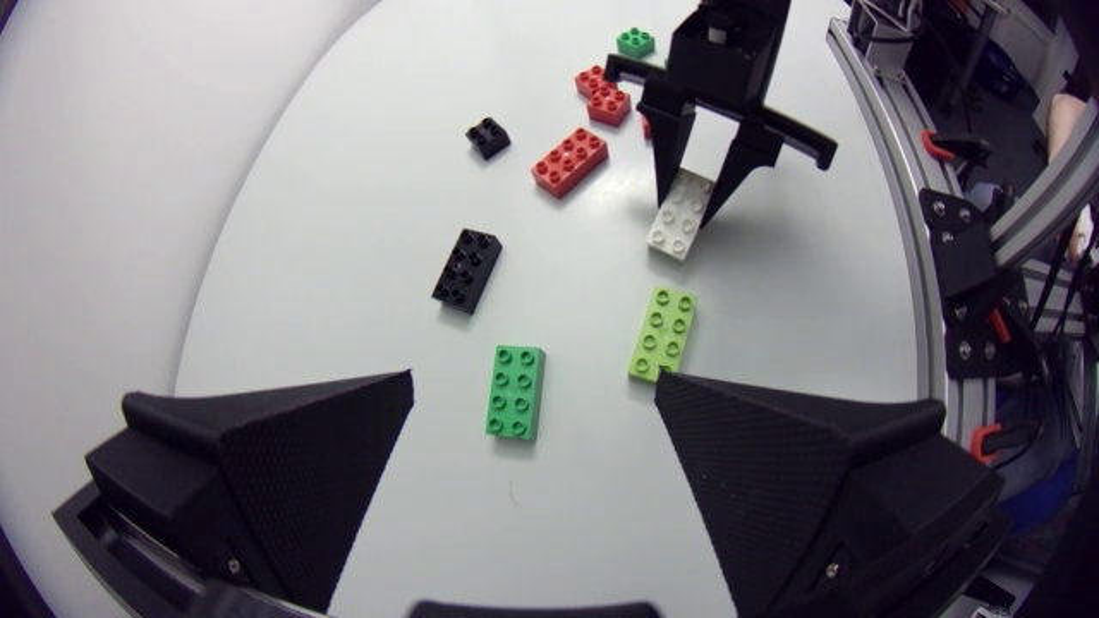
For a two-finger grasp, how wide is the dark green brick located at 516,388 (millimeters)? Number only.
34
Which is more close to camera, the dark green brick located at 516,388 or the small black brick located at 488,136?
dark green brick
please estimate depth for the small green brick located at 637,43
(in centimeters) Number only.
35.7
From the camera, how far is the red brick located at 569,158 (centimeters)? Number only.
31.1
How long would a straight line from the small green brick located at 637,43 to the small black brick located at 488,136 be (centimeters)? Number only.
19.7
